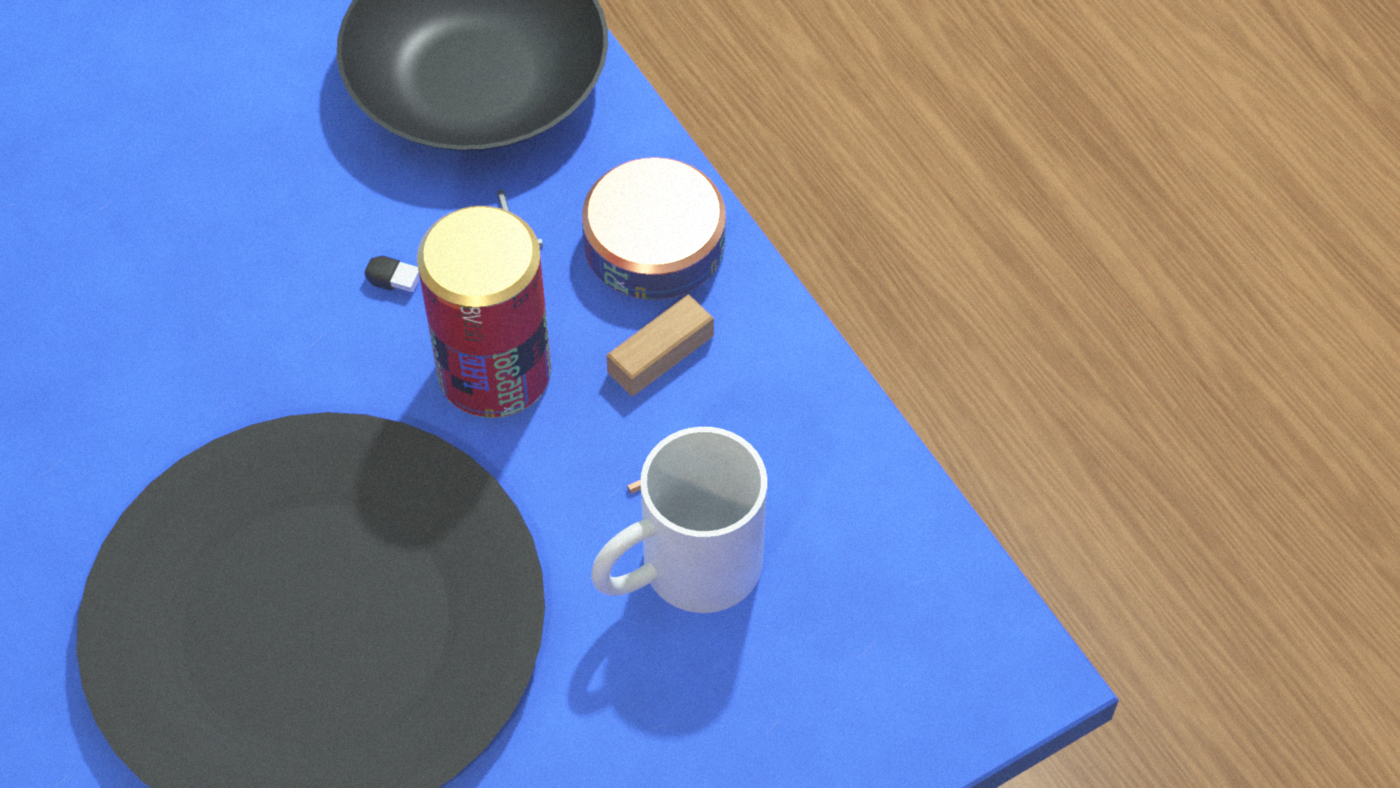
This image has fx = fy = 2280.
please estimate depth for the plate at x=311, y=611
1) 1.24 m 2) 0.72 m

1)

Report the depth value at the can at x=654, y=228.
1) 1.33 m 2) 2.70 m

1)

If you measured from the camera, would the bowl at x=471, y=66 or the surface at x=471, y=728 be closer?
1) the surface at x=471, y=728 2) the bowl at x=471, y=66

1)

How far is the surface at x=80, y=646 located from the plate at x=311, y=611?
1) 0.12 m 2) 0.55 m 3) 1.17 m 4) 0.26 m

1)

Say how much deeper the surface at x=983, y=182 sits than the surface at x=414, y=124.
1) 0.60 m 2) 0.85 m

2)

